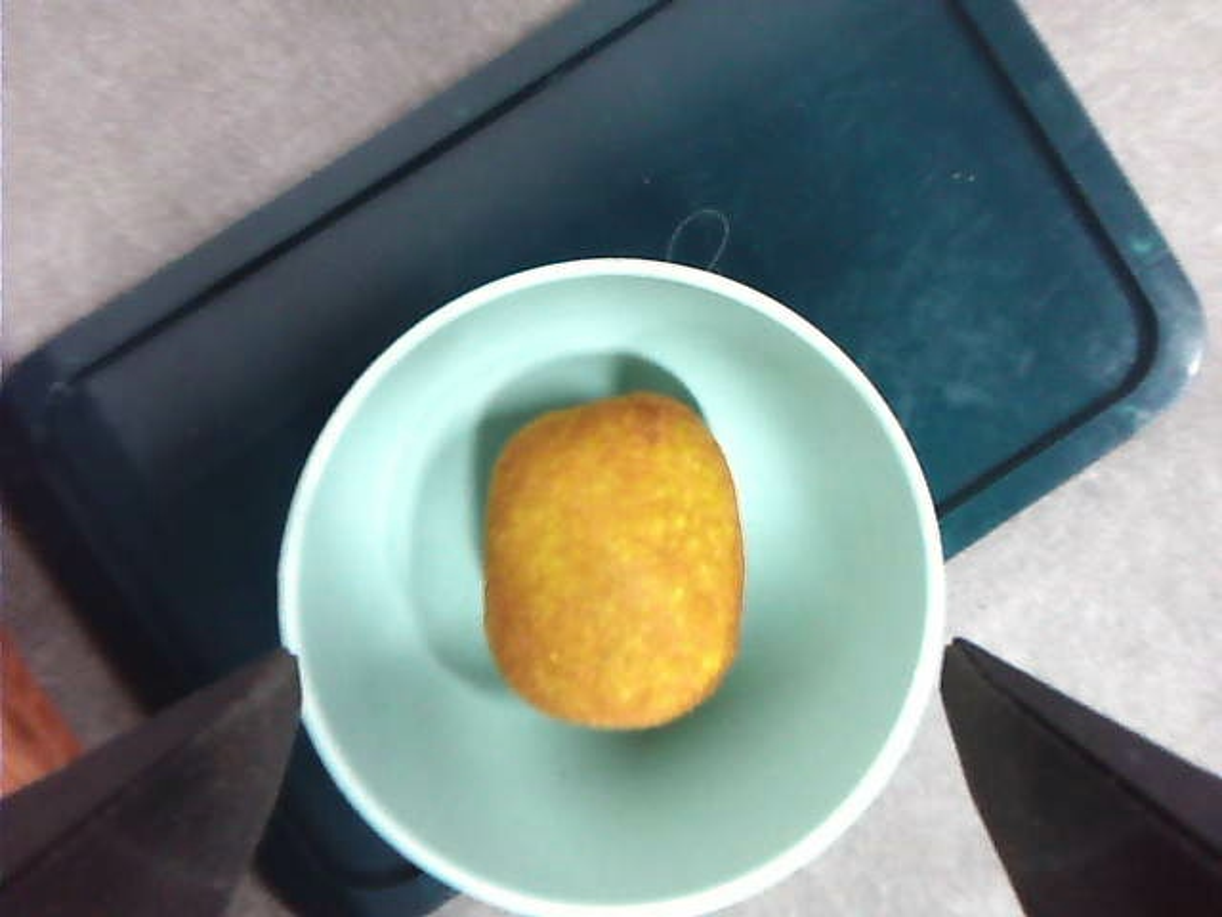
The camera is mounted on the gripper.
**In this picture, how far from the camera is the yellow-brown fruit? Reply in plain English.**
The depth of the yellow-brown fruit is 6.6 inches.

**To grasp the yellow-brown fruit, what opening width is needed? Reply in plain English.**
The estimated width of the yellow-brown fruit is 2.1 inches.

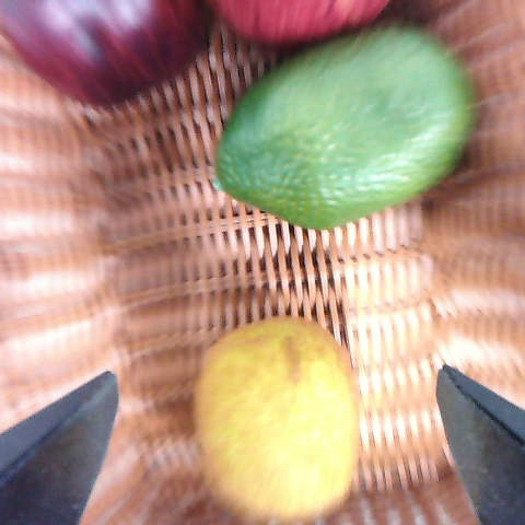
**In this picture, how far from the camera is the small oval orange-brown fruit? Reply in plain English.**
The depth of the small oval orange-brown fruit is 6.1 inches.

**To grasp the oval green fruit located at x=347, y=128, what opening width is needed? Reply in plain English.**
The estimated width of the oval green fruit located at x=347, y=128 is 2.1 inches.

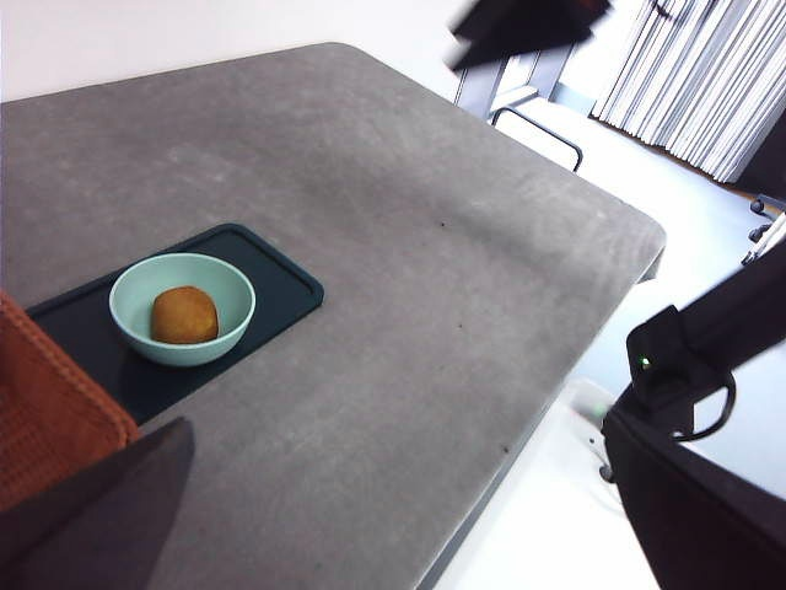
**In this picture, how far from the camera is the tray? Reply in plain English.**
The depth of the tray is 24.2 inches.

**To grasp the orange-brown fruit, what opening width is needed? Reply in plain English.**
The estimated width of the orange-brown fruit is 2.2 inches.

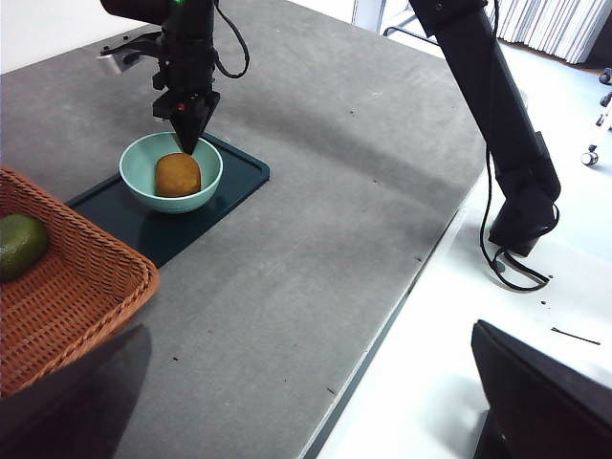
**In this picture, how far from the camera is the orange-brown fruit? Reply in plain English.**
The depth of the orange-brown fruit is 21.1 inches.

